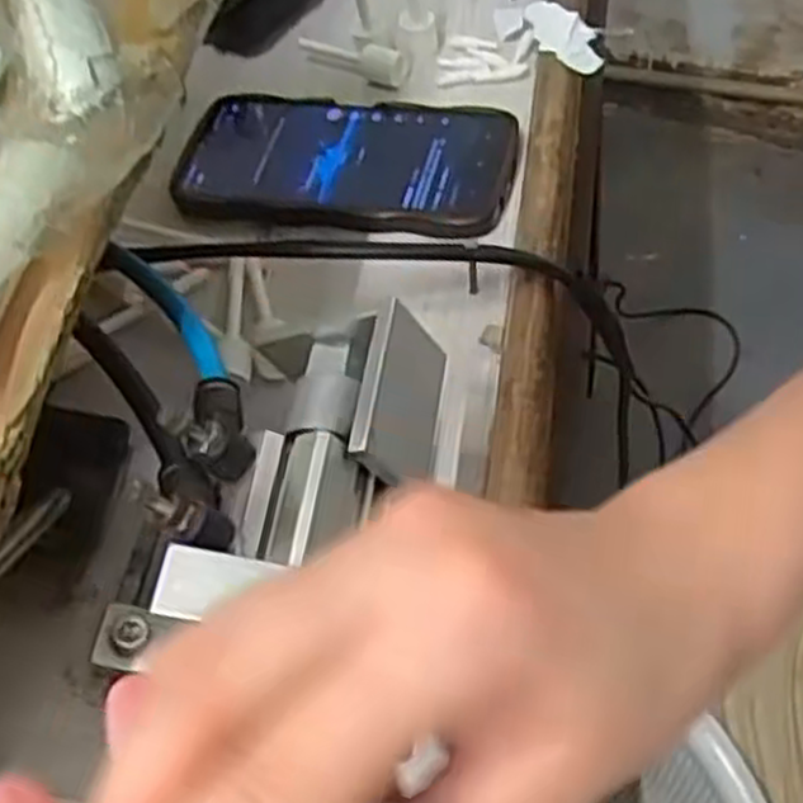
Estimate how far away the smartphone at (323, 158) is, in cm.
50.8
